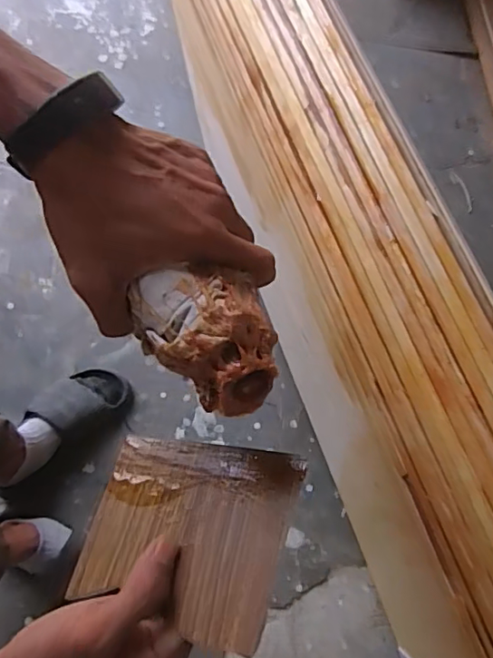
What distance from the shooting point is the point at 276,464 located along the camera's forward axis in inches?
13.60

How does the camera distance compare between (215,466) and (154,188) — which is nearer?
(154,188)

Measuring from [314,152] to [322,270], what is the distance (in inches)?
4.52

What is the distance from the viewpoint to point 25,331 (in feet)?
3.792

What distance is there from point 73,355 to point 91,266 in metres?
0.861

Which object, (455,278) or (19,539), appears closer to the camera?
(455,278)

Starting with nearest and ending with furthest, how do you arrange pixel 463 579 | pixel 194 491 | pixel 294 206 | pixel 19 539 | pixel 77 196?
pixel 77 196 < pixel 194 491 < pixel 463 579 < pixel 294 206 < pixel 19 539

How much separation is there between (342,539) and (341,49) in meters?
0.771

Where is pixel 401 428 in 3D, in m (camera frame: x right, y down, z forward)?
(0.133, 0.085, 0.435)

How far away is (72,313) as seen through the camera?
45.09 inches

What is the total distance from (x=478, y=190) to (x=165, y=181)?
1.054 metres

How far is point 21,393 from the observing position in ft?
3.705

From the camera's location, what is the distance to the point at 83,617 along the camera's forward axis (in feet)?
0.988

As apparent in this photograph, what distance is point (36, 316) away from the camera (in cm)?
115.7

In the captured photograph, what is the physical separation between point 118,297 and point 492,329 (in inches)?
11.22

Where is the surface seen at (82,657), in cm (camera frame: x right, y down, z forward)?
(-8.7, 18.0, 30.7)

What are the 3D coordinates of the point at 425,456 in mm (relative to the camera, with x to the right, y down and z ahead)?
(149, 105, 416)

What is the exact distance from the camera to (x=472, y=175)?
3.833ft

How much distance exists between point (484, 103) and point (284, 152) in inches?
36.64

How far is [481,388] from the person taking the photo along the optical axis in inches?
15.48

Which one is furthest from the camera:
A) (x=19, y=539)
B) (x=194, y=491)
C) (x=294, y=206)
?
(x=19, y=539)

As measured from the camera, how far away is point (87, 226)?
0.987 ft

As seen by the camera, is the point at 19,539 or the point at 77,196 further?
the point at 19,539
